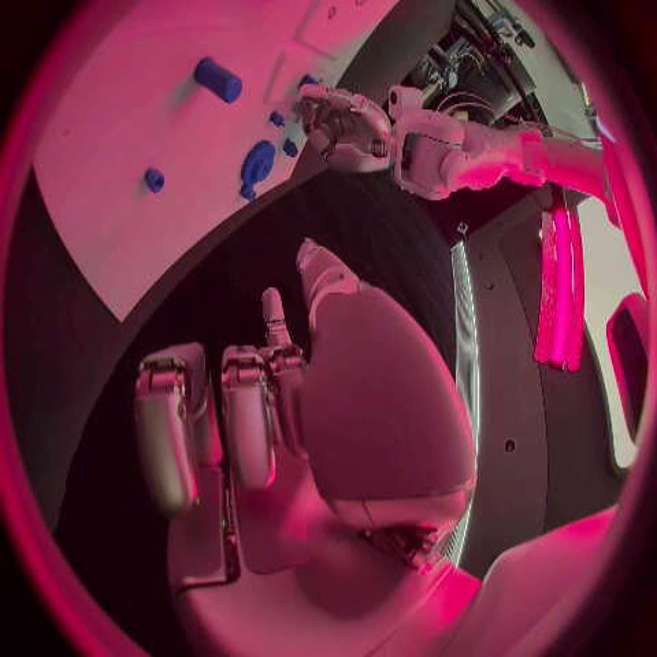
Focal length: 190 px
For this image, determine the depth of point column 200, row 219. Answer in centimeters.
It's roughly 20.6 cm from the lens.
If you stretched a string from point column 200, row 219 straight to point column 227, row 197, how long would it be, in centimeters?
5.1 cm
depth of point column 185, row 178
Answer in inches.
The depth is 5.3 in.
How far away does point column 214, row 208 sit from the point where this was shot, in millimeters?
218 mm or so.
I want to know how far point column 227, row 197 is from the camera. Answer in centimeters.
Depth: 23.1 cm.
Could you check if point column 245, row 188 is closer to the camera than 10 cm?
No
